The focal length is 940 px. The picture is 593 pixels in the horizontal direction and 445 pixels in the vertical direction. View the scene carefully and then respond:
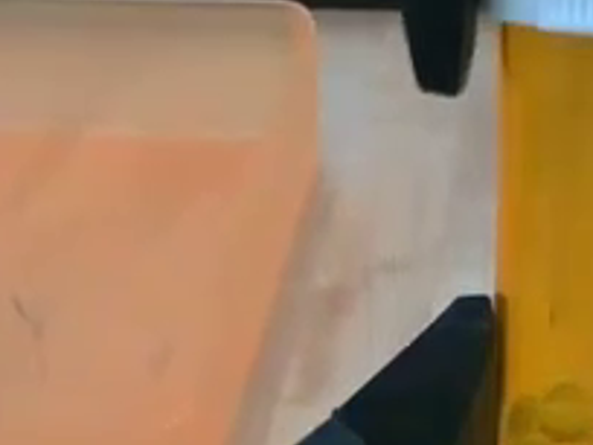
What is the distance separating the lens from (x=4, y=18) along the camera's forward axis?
1.353 feet

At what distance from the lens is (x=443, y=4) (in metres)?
0.083

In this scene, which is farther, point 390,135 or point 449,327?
point 390,135

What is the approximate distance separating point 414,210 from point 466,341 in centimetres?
28.7

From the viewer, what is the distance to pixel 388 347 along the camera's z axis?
1.092 ft

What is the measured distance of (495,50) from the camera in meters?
0.438

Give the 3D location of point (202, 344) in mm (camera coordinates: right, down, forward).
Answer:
(-31, 43, 349)

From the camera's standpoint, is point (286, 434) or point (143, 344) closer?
point (286, 434)

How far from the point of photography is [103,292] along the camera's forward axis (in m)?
0.376

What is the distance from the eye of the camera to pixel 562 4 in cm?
7.6

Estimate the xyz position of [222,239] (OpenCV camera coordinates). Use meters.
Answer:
(-0.027, 0.006, 0.384)

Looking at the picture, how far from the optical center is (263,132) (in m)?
0.415

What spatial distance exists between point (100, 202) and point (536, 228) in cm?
33.7

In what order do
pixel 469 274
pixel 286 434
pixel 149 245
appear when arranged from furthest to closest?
pixel 149 245, pixel 469 274, pixel 286 434

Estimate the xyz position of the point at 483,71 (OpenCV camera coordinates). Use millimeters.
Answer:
(87, -70, 430)

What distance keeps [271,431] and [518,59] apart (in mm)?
251

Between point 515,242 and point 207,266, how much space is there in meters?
0.288

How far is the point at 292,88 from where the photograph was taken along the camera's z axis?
14.11 inches

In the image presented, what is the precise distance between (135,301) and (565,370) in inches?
11.42

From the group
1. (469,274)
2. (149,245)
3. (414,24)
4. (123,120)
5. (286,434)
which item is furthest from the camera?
(123,120)

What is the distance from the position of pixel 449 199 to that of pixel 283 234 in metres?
0.068

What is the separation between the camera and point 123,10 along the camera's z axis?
39.4 centimetres

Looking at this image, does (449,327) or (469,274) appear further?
(469,274)
